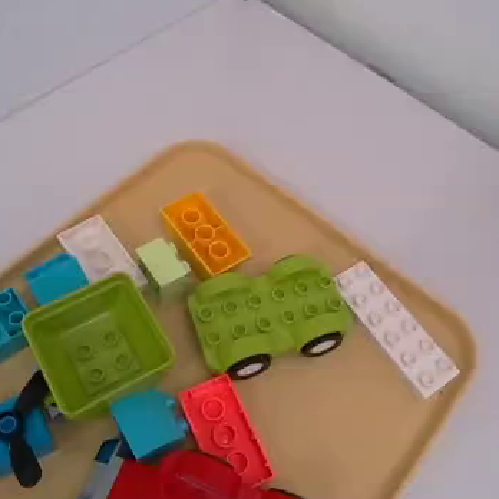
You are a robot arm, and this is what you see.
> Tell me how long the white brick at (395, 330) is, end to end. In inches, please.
3.8 in
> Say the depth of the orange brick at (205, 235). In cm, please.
37.9 cm
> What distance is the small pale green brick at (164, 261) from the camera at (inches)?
13.7 in
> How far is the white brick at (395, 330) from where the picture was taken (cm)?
36.3 cm
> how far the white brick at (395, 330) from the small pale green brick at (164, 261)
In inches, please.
6.1 in
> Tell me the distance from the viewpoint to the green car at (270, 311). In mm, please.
348 mm
